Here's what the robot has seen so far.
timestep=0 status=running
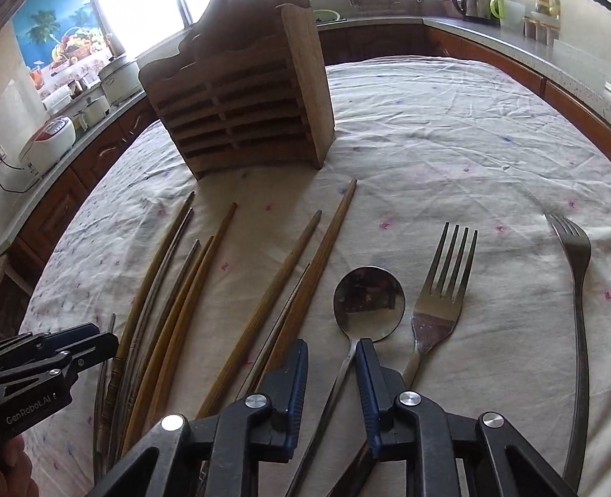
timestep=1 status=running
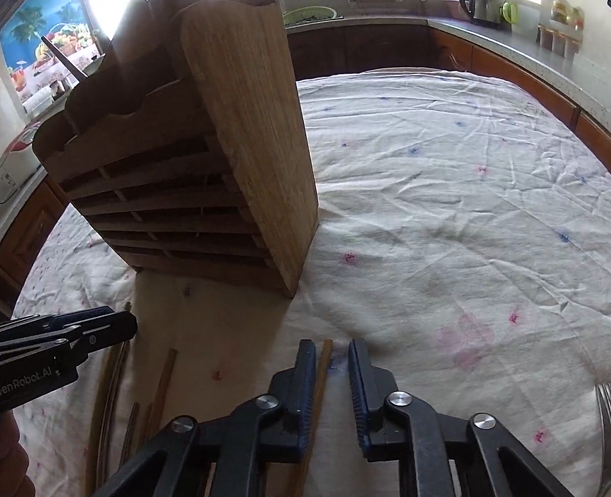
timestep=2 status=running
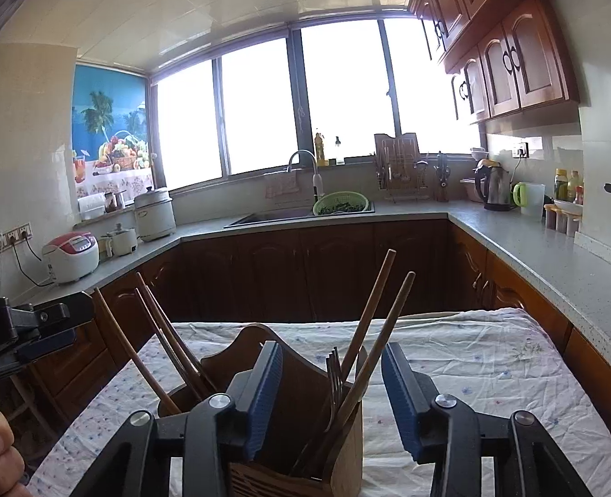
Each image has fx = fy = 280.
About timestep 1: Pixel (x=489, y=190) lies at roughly 16.5 cm from the camera.
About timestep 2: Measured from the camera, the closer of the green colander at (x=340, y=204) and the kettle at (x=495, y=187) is the kettle.
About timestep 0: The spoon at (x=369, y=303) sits 12.8 cm from the camera.
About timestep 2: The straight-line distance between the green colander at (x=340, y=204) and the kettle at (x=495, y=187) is 86.7 cm.
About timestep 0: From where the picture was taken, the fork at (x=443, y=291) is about 12.9 cm away.
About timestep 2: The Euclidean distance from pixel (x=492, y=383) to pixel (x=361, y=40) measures 222.6 cm.
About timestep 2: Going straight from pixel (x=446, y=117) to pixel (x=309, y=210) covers 119.0 cm.
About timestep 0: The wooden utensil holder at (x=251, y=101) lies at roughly 19.3 cm from the camera.
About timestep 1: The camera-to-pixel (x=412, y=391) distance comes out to 10.2 cm.
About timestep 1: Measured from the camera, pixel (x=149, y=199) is 11.0 cm away.
